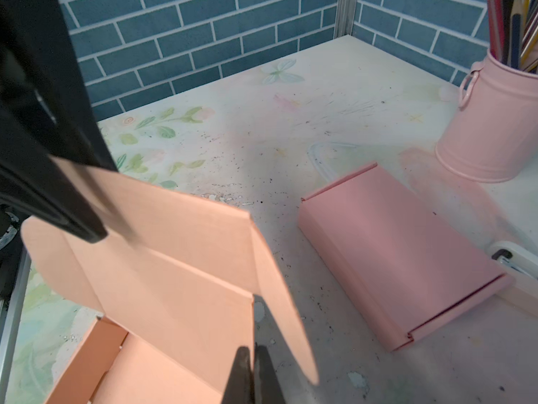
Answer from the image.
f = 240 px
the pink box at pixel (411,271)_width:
11.0 cm
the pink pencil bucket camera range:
23.8 cm
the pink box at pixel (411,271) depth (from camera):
20.7 cm
